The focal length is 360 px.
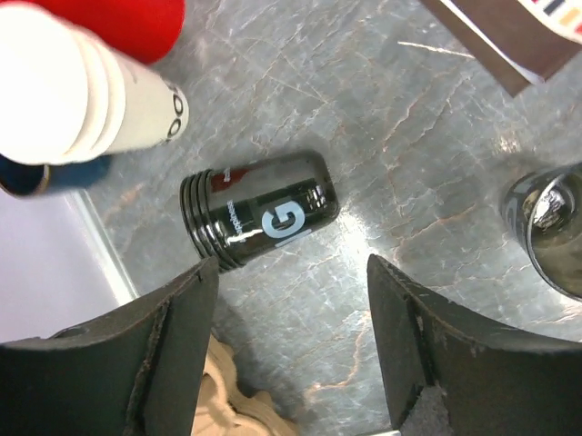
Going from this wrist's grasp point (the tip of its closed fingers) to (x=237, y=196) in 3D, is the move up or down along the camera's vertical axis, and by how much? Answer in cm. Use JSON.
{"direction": "up", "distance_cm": 3.5}

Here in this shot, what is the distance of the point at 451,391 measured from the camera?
0.230 feet

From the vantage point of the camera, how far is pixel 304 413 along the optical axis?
376mm

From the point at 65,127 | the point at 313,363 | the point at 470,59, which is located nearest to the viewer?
the point at 65,127

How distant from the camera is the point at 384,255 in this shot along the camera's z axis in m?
0.33

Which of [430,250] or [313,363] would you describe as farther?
[313,363]

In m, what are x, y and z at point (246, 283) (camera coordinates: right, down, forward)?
(-0.050, 0.066, 0.363)

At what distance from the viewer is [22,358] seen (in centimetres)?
4.4

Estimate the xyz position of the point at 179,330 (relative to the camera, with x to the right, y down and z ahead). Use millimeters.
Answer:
(-33, 31, 100)

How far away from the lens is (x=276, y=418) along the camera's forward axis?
13.06 inches

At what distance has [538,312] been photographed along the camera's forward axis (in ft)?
1.00

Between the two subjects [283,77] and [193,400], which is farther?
[283,77]

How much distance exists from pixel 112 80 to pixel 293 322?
0.26m

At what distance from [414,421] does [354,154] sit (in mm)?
250

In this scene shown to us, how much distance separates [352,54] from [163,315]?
28.0 centimetres

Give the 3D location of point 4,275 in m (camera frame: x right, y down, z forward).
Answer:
(-0.289, 0.056, 0.349)

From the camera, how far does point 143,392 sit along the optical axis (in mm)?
77

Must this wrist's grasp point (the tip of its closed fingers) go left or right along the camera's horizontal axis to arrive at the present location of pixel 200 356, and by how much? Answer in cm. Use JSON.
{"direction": "left", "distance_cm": 3.1}

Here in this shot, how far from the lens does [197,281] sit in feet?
0.38

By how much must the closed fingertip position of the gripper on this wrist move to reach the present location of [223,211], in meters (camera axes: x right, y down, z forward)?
(-0.052, -0.025, 0.115)

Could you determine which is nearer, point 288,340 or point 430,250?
point 430,250

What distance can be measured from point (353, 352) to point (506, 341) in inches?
12.04

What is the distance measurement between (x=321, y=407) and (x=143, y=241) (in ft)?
0.85

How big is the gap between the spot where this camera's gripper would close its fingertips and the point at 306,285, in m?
0.20

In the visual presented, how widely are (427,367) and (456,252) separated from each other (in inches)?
9.96

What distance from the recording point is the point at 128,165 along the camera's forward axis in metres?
0.37

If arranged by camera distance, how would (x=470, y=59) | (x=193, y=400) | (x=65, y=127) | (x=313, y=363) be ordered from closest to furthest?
(x=193, y=400) < (x=65, y=127) < (x=470, y=59) < (x=313, y=363)
